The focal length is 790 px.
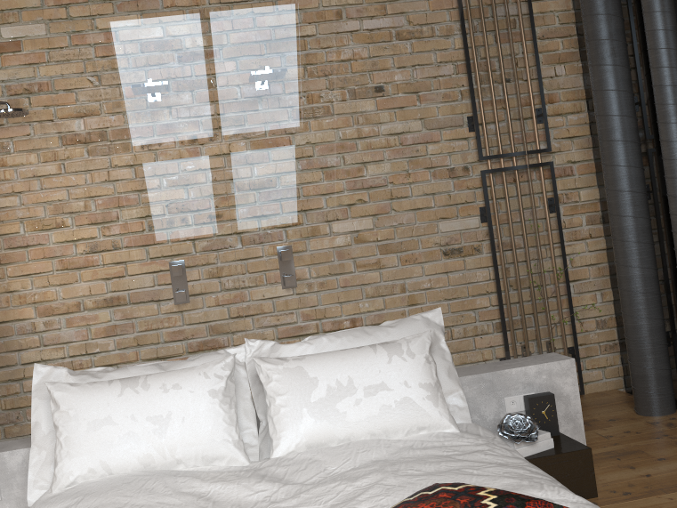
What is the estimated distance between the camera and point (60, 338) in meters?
3.36

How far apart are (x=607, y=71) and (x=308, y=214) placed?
186 cm

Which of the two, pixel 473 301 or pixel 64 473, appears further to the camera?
pixel 473 301

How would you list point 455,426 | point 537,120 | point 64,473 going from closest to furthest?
point 64,473, point 455,426, point 537,120

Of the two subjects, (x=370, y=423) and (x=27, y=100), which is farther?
(x=27, y=100)

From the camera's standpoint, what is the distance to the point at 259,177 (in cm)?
351

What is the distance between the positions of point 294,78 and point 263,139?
310mm

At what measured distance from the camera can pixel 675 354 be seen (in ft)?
14.4

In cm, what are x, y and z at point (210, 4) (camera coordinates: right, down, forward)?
(-57, -111, 347)

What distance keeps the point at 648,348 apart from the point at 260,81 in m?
2.46

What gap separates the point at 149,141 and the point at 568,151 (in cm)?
268

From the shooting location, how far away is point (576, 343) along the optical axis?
4812 mm

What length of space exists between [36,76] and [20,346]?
1.17 metres

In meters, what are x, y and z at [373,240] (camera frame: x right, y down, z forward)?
(0.16, -0.06, 3.60)

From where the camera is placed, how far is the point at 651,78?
3.80 metres

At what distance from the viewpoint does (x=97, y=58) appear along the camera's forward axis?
3.38 metres

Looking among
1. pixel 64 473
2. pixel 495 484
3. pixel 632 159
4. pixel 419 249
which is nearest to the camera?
pixel 495 484

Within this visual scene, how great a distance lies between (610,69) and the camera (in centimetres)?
420

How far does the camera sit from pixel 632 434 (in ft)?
13.1

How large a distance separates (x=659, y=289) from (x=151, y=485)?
2913 mm

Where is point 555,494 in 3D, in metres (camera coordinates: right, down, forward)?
(0.60, 0.67, 2.24)

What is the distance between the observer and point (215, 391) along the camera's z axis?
2.94 meters
